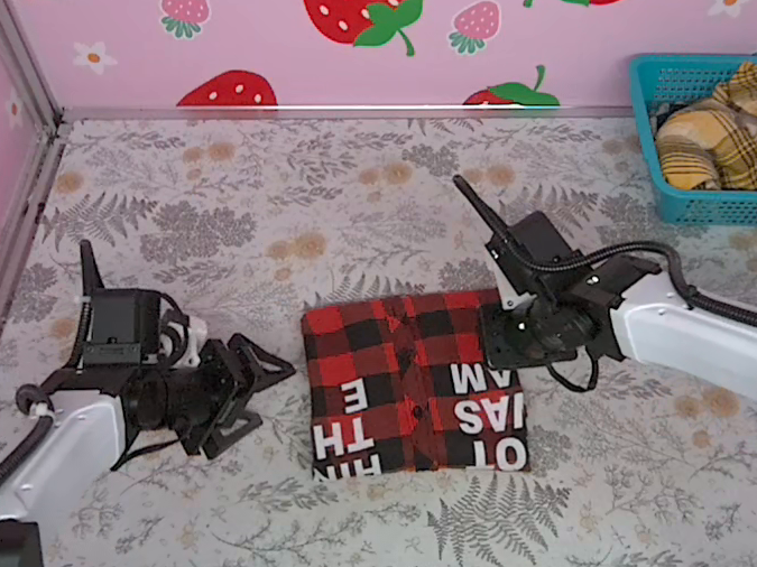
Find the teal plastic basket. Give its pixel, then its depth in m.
(659, 78), 1.180 m
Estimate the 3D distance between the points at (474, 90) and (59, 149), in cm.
62.4
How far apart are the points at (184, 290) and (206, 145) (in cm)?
25.4
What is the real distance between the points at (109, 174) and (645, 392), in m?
0.77
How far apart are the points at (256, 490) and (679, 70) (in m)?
0.81
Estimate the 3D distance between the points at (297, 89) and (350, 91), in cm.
8.0
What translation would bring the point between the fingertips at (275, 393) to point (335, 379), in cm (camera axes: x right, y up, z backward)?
6.1, 0.5, -4.8
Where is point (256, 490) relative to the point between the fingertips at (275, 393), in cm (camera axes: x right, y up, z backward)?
-2.1, -10.5, -0.5
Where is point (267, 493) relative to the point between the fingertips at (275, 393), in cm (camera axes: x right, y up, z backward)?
-0.9, -10.8, -0.3
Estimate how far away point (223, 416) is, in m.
0.78
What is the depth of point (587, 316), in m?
0.66
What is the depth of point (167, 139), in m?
1.21
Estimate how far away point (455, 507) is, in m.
0.87
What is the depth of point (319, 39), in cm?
117.5
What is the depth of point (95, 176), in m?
1.16
